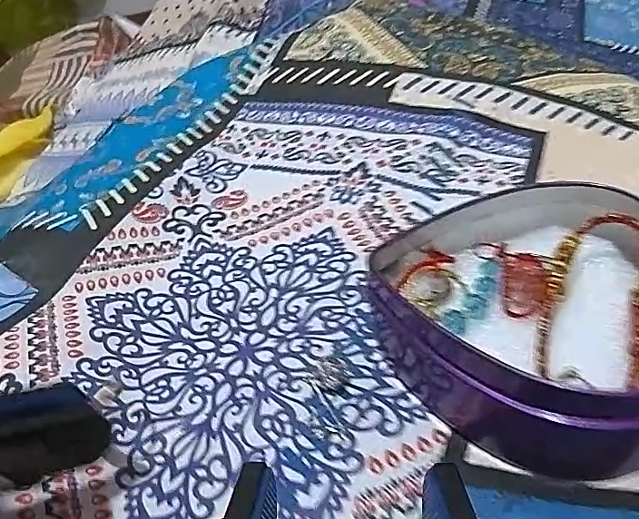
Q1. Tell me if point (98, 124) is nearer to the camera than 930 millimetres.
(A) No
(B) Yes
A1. B

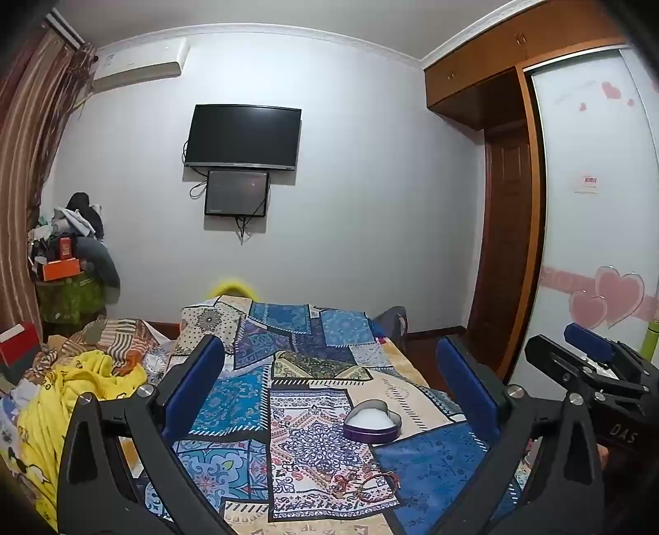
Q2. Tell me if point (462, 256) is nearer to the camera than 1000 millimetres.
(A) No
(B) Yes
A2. A

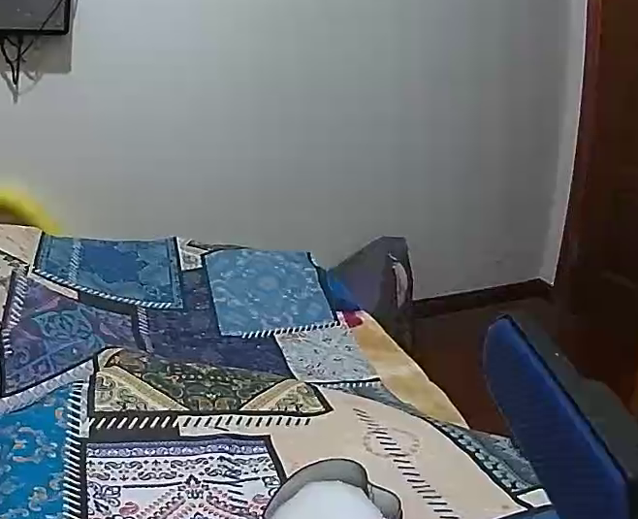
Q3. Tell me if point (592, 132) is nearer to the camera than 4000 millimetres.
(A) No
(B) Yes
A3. B

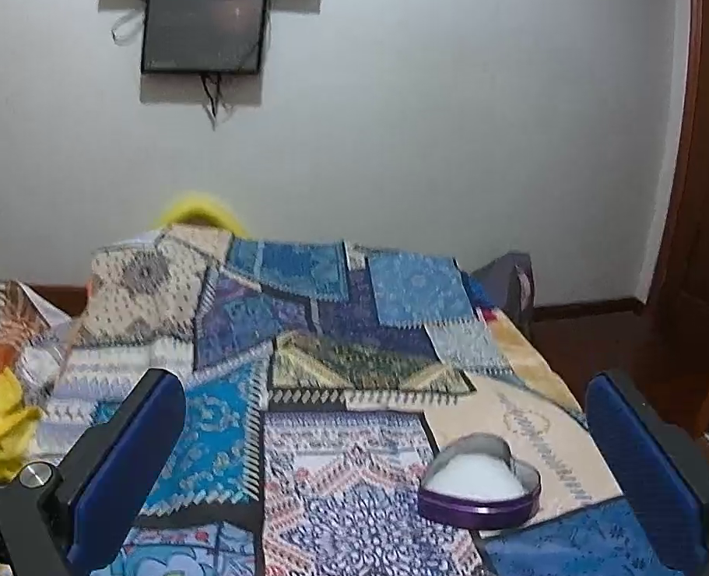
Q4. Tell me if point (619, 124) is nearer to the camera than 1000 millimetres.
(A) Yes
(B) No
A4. B

